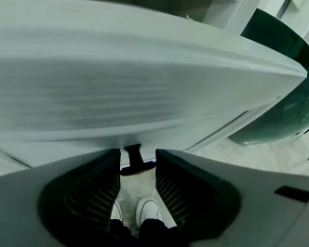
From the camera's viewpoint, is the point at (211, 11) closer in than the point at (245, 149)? yes
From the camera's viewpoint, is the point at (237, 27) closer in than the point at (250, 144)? yes
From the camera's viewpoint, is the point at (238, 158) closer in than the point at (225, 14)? no
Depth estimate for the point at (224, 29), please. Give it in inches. 6.8 inches
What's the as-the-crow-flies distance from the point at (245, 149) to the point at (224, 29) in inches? 39.5 inches
